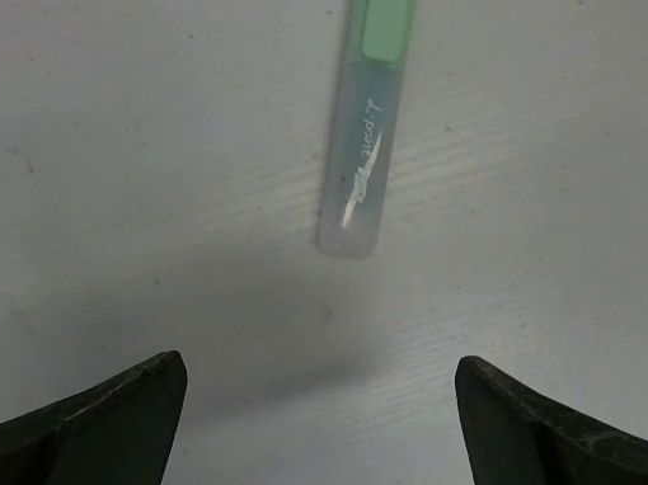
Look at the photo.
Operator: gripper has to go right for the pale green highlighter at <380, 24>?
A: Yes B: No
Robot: A
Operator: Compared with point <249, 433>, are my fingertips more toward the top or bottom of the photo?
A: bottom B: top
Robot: B
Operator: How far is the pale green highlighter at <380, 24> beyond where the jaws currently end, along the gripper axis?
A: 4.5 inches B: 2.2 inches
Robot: A
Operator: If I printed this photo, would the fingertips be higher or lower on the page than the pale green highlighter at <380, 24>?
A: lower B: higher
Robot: A
